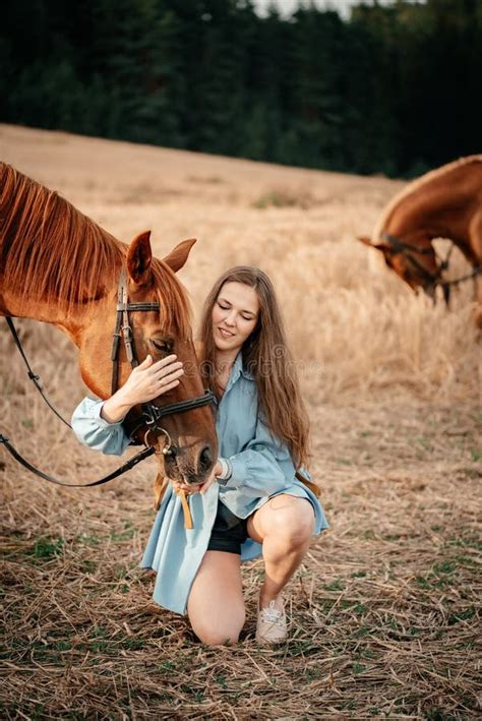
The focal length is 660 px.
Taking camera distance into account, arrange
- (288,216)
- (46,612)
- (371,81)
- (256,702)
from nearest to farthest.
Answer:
(256,702), (46,612), (288,216), (371,81)

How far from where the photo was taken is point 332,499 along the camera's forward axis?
3.76 m

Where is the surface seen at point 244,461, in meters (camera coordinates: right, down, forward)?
(0.01, 0.36, 2.36)

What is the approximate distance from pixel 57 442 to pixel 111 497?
592mm

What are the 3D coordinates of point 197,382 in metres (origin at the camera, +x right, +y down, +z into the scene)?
(-0.14, 0.07, 2.17)

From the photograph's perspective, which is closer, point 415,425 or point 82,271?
point 82,271

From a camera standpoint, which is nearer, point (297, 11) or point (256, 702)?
point (256, 702)

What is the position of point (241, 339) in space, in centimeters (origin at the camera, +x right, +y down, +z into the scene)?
(0, -8, 254)

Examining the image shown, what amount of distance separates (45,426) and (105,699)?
2.66 metres

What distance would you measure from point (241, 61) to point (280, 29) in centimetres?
435

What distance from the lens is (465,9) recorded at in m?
39.5

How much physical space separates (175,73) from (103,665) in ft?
117

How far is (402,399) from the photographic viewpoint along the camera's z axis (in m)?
5.59

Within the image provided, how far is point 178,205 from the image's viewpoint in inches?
599

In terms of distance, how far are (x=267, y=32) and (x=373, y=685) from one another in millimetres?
44089

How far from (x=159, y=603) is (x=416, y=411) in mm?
3421

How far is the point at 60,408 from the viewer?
195 inches

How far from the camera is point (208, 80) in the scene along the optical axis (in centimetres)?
3600

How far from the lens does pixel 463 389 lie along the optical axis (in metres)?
5.71

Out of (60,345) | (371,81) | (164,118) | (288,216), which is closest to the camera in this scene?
(60,345)

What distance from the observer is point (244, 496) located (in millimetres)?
2420

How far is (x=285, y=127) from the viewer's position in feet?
127

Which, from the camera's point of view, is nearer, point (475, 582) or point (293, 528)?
point (293, 528)
